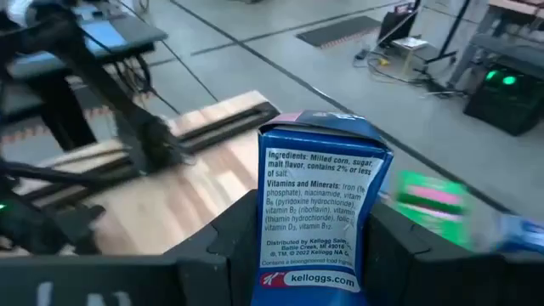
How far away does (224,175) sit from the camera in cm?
70.7

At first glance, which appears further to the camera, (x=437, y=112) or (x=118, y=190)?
(x=437, y=112)

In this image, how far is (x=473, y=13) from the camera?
2.57m

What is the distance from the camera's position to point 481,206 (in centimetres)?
169.2

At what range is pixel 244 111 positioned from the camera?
0.87 metres

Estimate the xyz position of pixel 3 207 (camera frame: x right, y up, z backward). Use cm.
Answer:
(-40.4, -8.0, -40.7)

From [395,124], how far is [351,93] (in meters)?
0.53

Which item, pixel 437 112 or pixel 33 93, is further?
pixel 437 112

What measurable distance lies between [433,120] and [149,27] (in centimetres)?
230.2

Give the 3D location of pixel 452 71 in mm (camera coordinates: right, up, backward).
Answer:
(1853, 857, -2817)

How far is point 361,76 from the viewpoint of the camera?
9.323ft

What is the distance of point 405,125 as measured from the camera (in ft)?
7.49

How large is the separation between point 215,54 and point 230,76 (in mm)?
519

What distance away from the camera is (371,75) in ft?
9.45

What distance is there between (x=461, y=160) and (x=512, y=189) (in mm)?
346

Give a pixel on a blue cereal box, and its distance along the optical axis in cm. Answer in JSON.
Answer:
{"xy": [316, 204], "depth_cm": 8.5}

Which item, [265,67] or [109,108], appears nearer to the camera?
[109,108]

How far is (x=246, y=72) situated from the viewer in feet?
8.99
